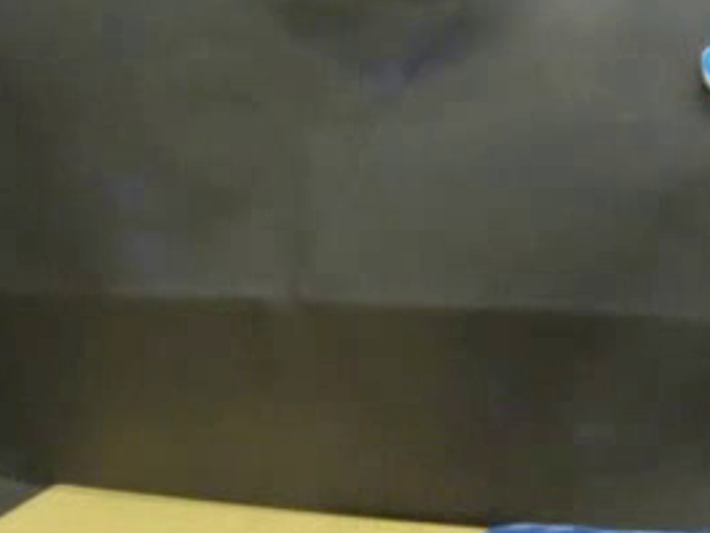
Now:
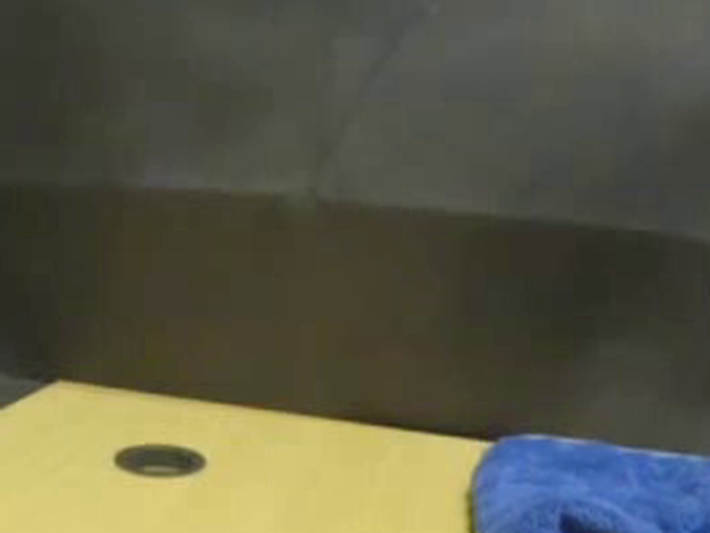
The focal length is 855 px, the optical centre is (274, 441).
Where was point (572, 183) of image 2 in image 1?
[549, 268]
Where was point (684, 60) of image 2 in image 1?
[653, 133]
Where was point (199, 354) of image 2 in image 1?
[193, 456]
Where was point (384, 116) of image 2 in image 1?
[359, 211]
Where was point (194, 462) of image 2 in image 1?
out of view
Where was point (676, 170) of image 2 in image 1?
[652, 247]
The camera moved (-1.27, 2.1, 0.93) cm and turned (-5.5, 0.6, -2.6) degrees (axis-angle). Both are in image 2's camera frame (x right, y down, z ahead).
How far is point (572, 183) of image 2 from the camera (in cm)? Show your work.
Same point in image 1: (549, 268)
Lens distortion: too large to triangulate
Depth ≈ 55.5 cm
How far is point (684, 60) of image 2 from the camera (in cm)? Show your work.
Same point in image 1: (653, 133)
Lens distortion: too large to triangulate
Depth ≈ 50.9 cm
